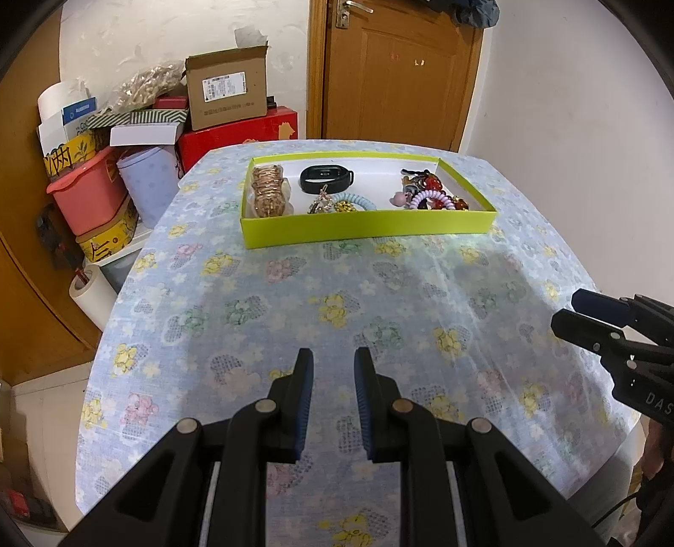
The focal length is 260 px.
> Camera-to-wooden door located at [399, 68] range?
83.9 centimeters
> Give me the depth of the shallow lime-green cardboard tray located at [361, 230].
24.3 centimeters
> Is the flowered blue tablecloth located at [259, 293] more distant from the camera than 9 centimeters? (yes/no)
Yes
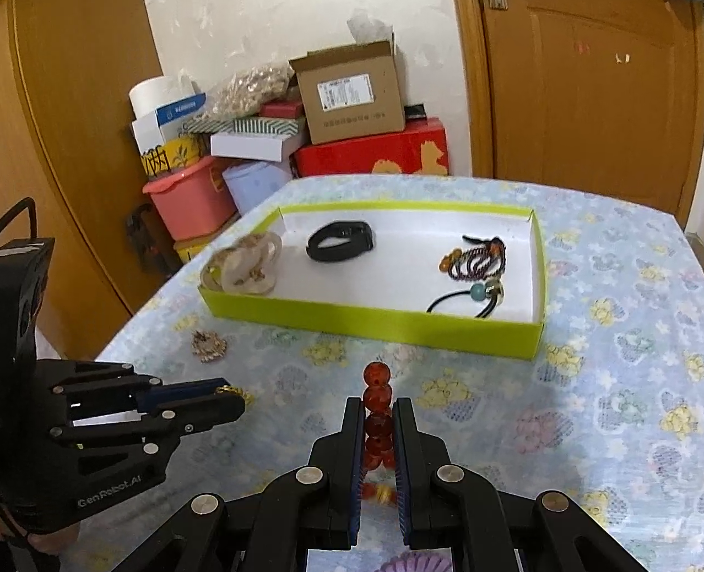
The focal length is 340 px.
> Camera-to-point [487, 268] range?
25.7 centimeters
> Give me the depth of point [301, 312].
24.3 centimeters
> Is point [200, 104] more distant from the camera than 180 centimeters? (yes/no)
No
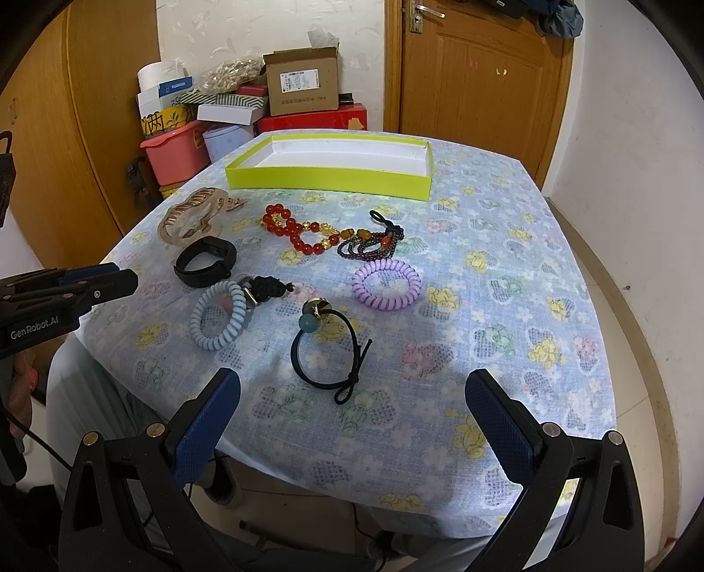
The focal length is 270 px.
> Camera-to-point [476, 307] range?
19.8 centimeters
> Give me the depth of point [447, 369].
16.5 centimeters
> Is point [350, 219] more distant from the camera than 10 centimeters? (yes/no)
Yes
